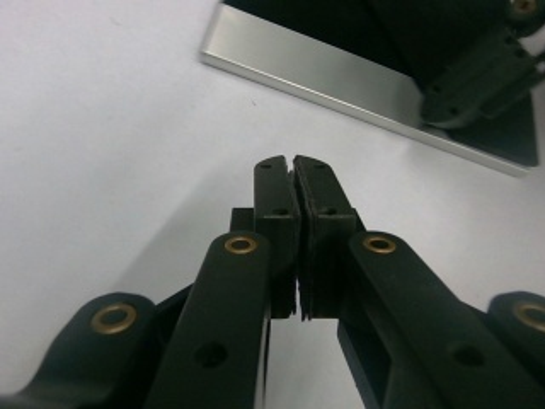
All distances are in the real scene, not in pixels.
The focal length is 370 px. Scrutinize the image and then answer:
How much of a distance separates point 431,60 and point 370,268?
15.1 centimetres

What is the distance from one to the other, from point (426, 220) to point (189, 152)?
0.099 metres

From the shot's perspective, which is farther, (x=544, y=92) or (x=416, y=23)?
(x=544, y=92)

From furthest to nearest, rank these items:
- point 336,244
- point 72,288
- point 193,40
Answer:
point 193,40 → point 72,288 → point 336,244

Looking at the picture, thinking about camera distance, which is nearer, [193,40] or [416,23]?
[193,40]

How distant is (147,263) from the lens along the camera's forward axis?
0.376 feet

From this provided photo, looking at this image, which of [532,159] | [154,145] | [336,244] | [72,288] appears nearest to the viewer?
[336,244]

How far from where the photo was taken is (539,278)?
0.160 meters

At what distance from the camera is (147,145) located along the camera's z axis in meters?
0.129

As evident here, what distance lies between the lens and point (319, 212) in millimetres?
81

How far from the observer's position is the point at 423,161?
0.541ft

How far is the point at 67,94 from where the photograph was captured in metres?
0.127

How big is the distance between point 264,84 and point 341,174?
0.049 meters

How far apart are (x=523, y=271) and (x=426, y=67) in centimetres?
10.2

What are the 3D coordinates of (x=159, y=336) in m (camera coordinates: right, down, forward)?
(-0.018, 0.022, 0.060)

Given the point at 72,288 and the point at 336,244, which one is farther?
the point at 72,288

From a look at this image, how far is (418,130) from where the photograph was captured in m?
0.164

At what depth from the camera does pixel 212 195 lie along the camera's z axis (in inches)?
5.10

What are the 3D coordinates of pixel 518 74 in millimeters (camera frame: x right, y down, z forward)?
(90, -47, 135)

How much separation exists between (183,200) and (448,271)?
0.107 m

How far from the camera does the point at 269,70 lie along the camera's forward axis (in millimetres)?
153

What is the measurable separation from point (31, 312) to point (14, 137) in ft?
0.185

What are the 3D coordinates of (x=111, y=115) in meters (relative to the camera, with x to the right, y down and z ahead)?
(-0.057, -0.032, 0.129)
